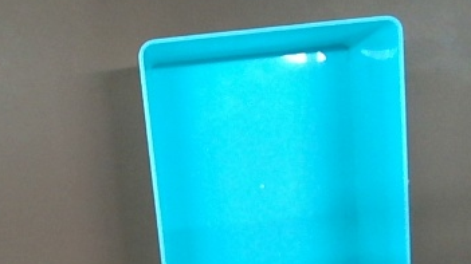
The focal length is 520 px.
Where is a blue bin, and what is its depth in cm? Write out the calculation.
Location: (278, 133)
Edge pixels: (156, 207), (407, 180)
Apparent size = √((407 − 156)² + (207 − 180)²) = 252 px
Actual size ≈ 25.7 cm
Depth = focal length × actual size ÷ apparent size = 520 × 25.7 ÷ 252 = 53.0 cm
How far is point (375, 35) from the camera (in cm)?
50.3
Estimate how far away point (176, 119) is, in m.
0.570
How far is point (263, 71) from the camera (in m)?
0.566
